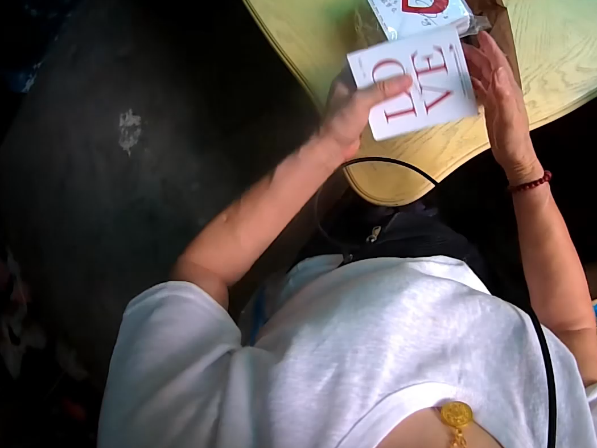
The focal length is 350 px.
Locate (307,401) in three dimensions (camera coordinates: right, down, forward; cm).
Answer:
(0.3, 10.1, 18.0)

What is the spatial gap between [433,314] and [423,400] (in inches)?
2.80

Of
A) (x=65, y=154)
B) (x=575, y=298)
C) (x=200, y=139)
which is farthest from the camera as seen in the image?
(x=65, y=154)

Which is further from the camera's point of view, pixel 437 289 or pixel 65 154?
pixel 65 154

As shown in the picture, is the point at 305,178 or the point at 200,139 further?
the point at 200,139

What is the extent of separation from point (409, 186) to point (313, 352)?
0.369m

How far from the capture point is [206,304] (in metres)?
0.280

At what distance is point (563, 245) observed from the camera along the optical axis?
28.8 centimetres

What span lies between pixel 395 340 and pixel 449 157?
0.352 m

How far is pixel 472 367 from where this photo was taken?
0.693 ft

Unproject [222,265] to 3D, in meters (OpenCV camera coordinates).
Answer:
(-0.080, 0.045, 0.362)

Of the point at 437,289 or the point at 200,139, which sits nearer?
the point at 437,289

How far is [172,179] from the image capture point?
1598 mm

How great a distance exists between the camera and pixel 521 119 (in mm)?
275

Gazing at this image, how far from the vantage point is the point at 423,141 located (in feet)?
1.574

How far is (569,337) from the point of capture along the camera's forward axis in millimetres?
261

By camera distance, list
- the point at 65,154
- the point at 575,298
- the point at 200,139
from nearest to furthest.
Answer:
1. the point at 575,298
2. the point at 200,139
3. the point at 65,154

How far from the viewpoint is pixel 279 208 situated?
0.365 metres

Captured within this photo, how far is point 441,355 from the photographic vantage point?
219mm

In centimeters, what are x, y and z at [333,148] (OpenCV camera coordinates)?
(3.4, -7.5, 34.1)

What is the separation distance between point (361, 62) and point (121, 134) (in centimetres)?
167.9

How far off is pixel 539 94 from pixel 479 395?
0.438 meters

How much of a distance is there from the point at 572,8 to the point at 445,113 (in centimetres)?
35.1
